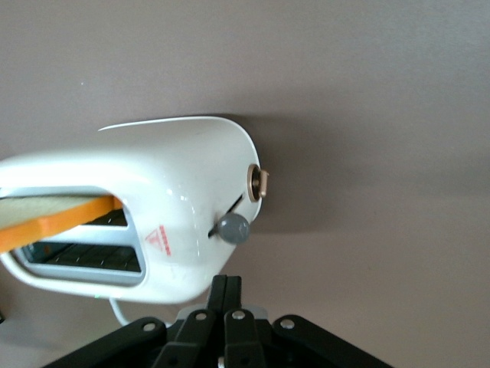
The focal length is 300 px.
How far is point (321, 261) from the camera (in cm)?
36.6
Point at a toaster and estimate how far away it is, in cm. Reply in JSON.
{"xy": [154, 199], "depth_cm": 19.9}
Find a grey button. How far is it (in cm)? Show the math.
Location: (233, 228)
Endpoints: (222, 216), (245, 240)
Size in the image = sqrt((245 - 222)^2 + (240 - 216)^2) = 33 px
Real size: about 2.3 cm
Distance from the camera = focal length * real size / size in the image = 300 * 2.3 / 33 = 20.9 cm
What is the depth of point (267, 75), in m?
0.30
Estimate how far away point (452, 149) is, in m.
0.28
